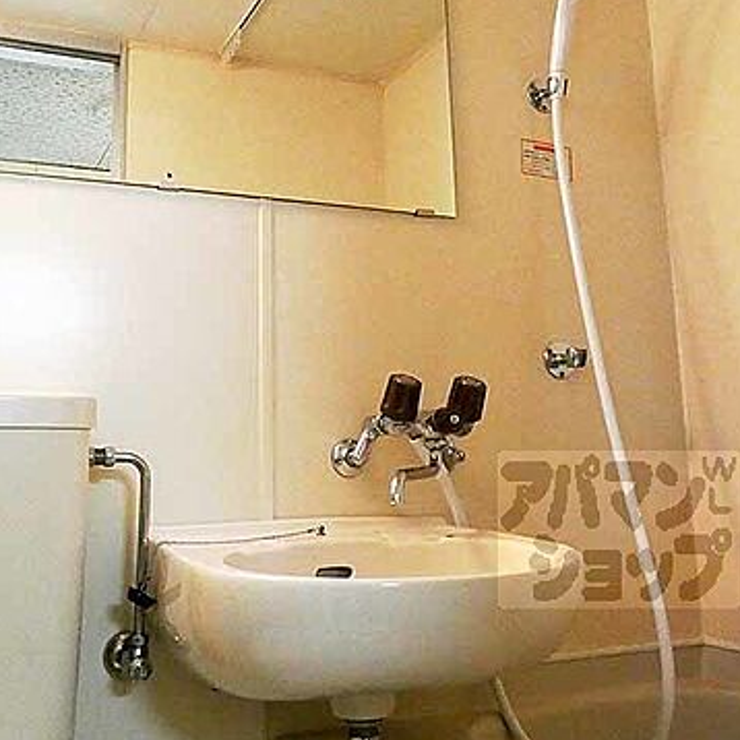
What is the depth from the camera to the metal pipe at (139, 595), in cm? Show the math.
Edges: (118, 449), (135, 683)
True size across the view ≈ 29.7 cm
Apparent size = √((135 − 118)² + (683 − 449)²) = 235 px
Focal length ≈ 860 px
Distance from the camera = focal length × true size / apparent size = 860 × 29.7 / 235 = 108.7 cm
